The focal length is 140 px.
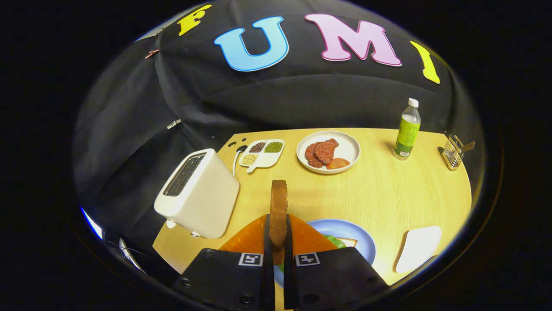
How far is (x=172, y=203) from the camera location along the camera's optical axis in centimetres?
18.6

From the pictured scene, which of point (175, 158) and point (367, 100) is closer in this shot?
point (367, 100)

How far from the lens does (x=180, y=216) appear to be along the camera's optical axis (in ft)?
0.591

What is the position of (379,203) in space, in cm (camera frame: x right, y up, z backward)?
(22.8, -10.9, -24.9)

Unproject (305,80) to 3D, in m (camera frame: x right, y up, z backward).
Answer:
(0.104, 0.364, -0.466)

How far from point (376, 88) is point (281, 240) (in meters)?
0.634

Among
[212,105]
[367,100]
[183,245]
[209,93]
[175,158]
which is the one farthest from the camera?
[175,158]

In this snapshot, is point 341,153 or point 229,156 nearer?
point 341,153

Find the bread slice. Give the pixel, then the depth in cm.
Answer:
[278,211], 11.8 cm

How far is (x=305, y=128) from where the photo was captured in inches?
25.12

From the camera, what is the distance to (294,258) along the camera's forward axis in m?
0.066

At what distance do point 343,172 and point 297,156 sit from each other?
6.47 inches

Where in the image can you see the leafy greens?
[334,240]

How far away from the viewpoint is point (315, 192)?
329mm

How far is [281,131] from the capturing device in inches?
25.18

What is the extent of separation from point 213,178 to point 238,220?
5.19 inches

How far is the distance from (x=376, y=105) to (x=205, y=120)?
35.44 inches

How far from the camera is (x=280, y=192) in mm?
134

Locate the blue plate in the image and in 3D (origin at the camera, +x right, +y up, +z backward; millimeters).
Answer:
[345, 226], at (125, -143, -221)

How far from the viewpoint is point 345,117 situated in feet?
1.766
